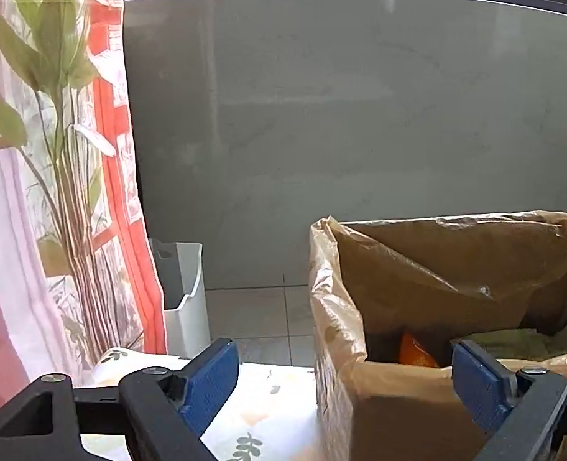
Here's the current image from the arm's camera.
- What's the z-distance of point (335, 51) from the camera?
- 1.308 meters.
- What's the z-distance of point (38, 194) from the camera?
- 0.480 meters.
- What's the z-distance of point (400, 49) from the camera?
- 1.306 meters.
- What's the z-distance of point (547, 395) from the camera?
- 0.081 meters.
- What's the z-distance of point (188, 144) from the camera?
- 1.410 meters.
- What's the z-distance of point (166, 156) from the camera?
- 1.422 meters.
